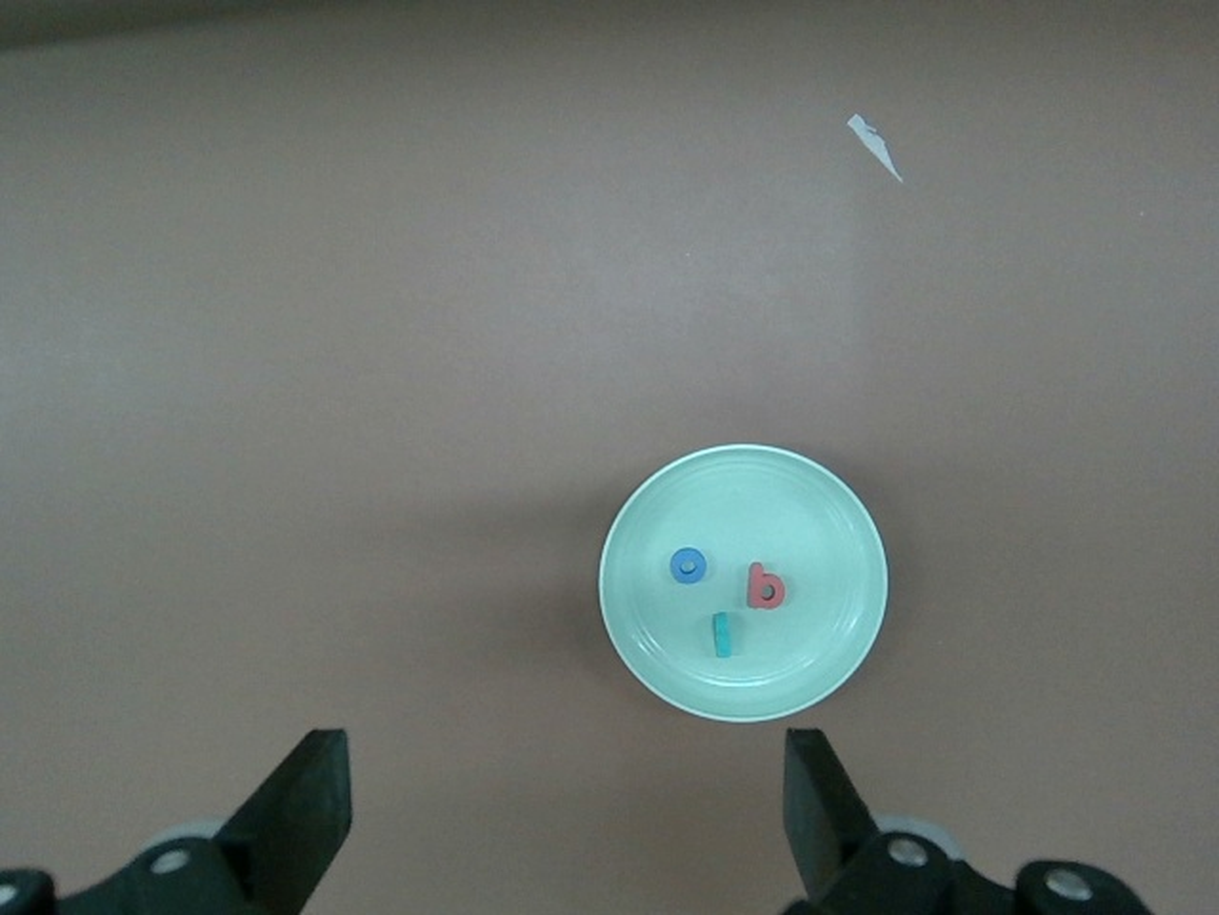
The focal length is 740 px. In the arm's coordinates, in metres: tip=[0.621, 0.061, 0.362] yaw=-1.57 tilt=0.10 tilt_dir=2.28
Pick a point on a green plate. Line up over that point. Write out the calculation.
Green plate: pixel (743, 504)
Spot straight below the gripper: (640, 474)
Error right in the image ≈ 0.072 m
Error up in the image ≈ -0.021 m
Image right, in the arm's axes = (cos(yaw), sin(yaw)) = (cos(-1.57), sin(-1.57)) = (0.001, -1.000)
Image up, in the arm's axes = (-sin(yaw), cos(yaw)) = (1.000, 0.001)
Move = error right × image right + error up × image up = 0.072 × (0.001, -1.000) + (-0.021) × (1.000, 0.001) = (-0.021, -0.072) m
Goal = tip + move = (0.621, 0.061) + (-0.021, -0.072) = (0.600, -0.011) m
Length of the move = √((-0.021)² + (-0.072)²) = 0.075 m
Lined up already (within 0.02 m)? 0.075 ≥ 0.02, so no
